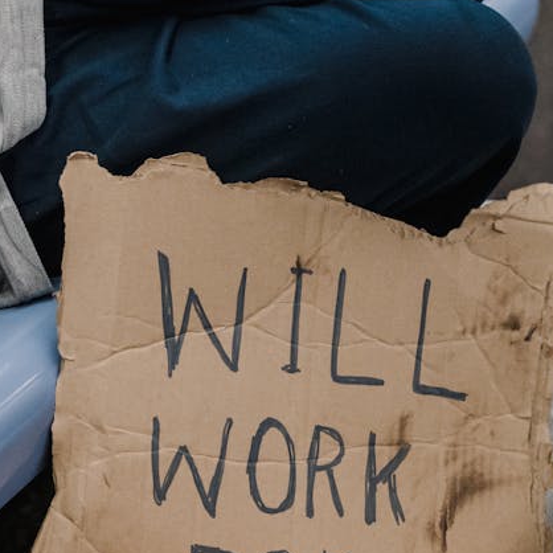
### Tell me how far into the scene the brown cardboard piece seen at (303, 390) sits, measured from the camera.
roughly 1.28 metres

